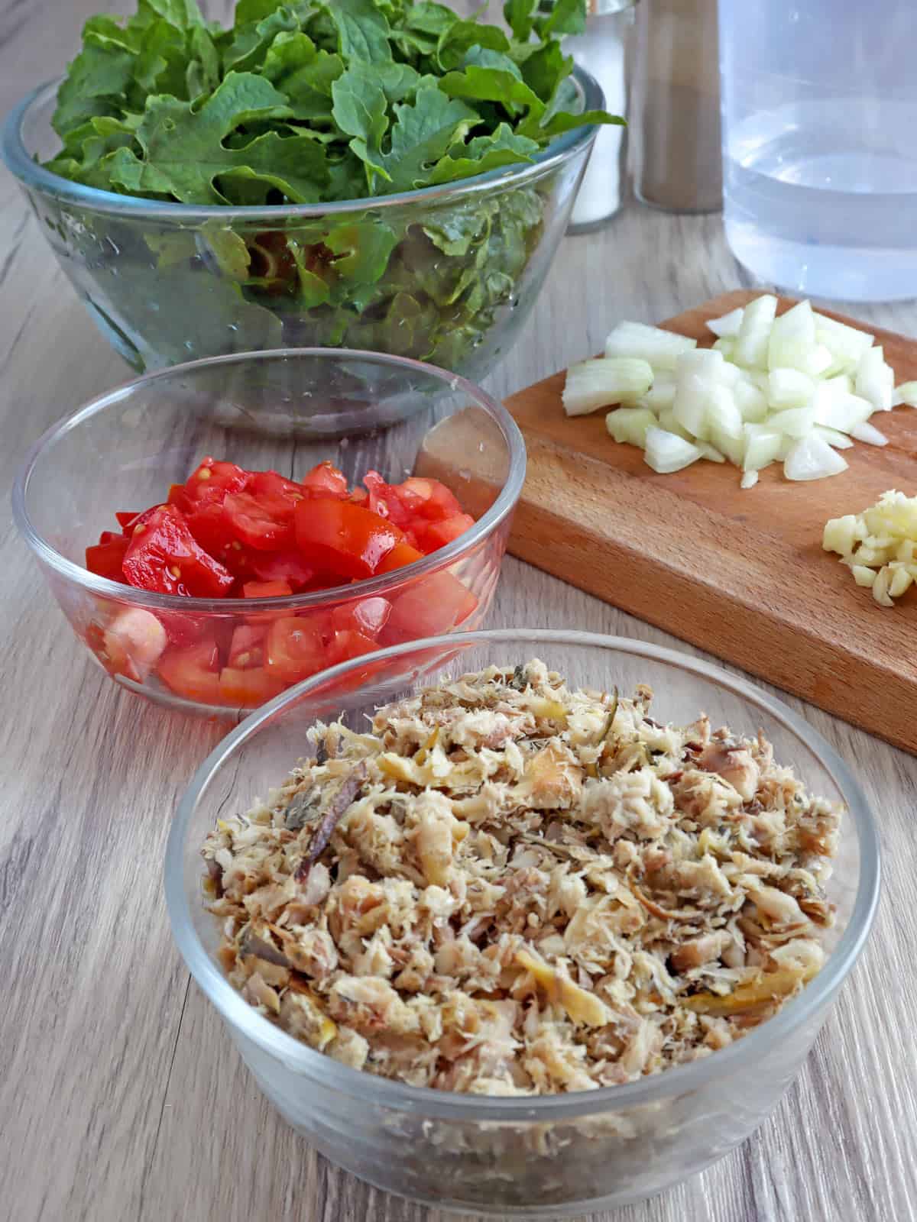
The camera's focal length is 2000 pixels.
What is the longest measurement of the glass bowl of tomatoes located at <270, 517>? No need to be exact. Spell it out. One hundred twenty-eight millimetres.
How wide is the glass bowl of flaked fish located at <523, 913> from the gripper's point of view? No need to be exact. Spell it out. One hundred thirty-nine millimetres.
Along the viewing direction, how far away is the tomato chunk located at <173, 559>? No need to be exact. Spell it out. Five hundred millimetres.
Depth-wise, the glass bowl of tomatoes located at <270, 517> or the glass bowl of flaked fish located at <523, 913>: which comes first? The glass bowl of flaked fish.
